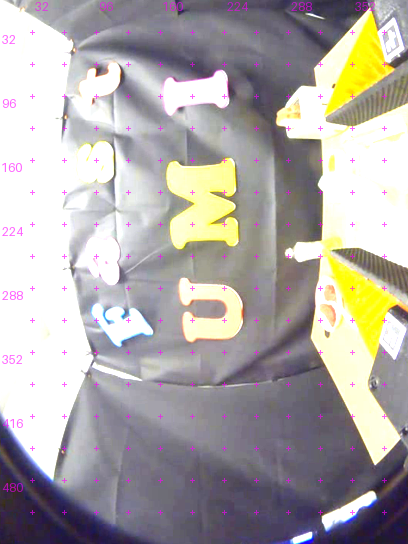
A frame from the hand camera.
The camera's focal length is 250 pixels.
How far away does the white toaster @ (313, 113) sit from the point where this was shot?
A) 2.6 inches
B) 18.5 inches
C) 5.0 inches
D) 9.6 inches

B

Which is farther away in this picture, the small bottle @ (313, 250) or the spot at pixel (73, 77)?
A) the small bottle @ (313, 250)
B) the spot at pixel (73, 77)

B

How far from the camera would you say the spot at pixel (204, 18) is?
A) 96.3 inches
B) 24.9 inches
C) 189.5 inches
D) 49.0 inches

B

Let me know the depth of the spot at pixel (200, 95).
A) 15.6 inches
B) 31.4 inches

B

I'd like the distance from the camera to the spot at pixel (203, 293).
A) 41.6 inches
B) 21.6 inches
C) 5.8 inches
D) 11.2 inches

A

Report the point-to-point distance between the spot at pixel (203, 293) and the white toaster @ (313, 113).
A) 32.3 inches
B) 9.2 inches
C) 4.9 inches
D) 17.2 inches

A

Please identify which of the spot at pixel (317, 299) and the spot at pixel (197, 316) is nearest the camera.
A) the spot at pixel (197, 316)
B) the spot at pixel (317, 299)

B

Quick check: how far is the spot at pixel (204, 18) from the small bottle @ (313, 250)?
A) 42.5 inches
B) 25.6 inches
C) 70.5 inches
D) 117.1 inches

A

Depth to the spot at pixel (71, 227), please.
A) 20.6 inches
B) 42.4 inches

B

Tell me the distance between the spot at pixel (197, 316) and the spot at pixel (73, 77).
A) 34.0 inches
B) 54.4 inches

B

